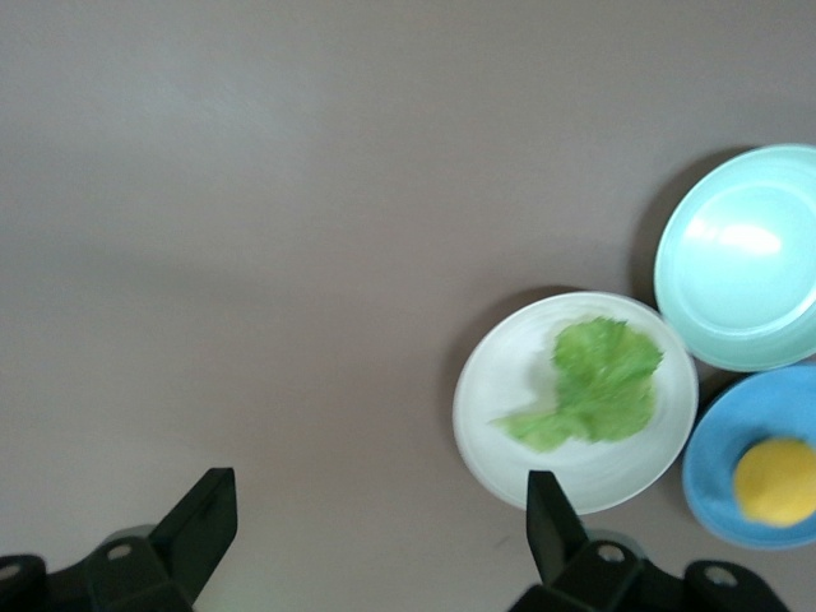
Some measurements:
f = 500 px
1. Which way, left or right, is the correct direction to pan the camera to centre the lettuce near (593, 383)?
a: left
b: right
b: right
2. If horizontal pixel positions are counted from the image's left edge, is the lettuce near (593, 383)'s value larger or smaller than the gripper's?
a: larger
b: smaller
a: larger
